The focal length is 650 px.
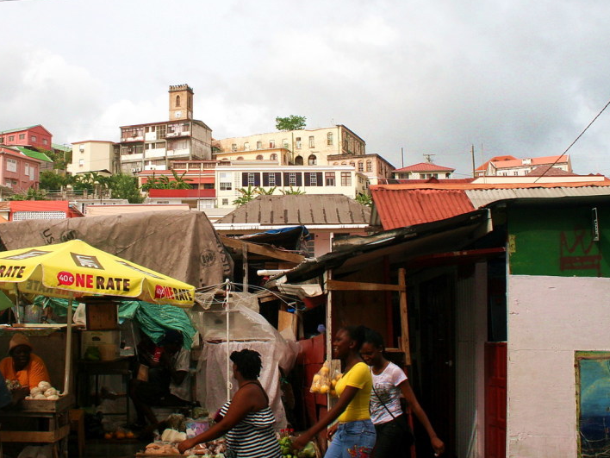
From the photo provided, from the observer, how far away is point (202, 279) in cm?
1042

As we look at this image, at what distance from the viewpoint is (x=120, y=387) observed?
365 inches

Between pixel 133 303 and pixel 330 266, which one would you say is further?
pixel 133 303

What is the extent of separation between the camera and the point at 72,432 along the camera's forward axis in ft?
26.5

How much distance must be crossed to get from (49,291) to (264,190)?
2113 inches

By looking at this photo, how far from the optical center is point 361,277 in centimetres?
828

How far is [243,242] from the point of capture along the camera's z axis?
11528mm

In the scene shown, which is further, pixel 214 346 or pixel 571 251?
pixel 214 346

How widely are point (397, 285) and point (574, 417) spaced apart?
229 cm

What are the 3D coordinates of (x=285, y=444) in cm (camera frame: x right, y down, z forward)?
(-22, 239, 722)

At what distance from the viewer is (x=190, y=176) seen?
7851 centimetres

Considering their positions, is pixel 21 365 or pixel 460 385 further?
pixel 460 385

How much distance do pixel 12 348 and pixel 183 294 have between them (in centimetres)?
195

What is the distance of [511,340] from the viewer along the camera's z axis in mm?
6904

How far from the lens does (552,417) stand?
6.86 metres

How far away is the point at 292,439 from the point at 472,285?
9.42 feet

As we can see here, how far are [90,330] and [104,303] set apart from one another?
1.42 feet

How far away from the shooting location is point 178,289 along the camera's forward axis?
7769 millimetres

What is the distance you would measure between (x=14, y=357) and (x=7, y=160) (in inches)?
2796

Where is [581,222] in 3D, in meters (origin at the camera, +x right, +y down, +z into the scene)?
(3.01, -0.07, 7.15)

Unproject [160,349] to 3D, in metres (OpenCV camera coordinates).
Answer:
(-2.02, 1.69, 9.11)

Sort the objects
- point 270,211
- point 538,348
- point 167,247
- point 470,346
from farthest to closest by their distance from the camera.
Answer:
1. point 270,211
2. point 167,247
3. point 470,346
4. point 538,348

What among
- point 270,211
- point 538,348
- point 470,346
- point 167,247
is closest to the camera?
point 538,348
